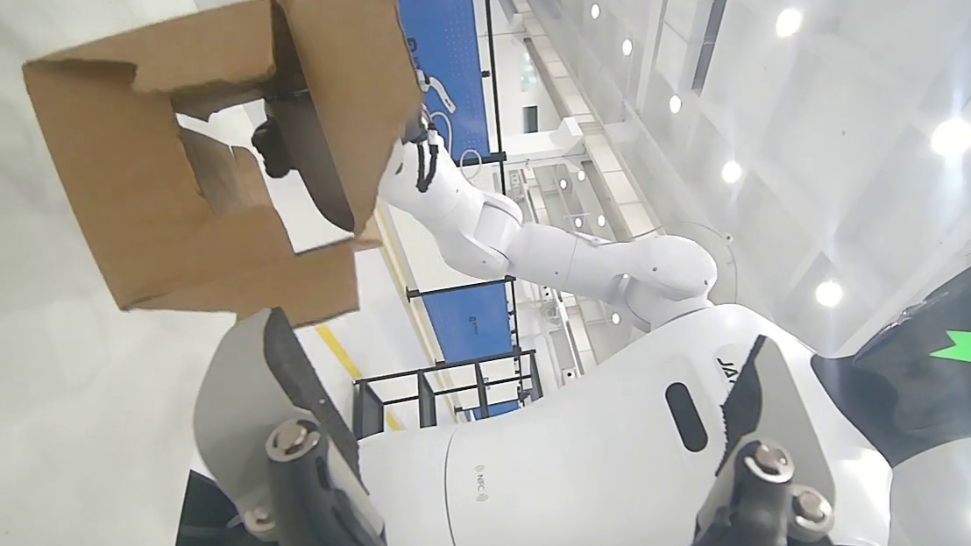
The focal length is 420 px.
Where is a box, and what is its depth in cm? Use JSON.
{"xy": [180, 223], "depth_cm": 12.8}
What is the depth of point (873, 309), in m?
3.84
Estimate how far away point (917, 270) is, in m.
3.53
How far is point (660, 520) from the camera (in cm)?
37.7
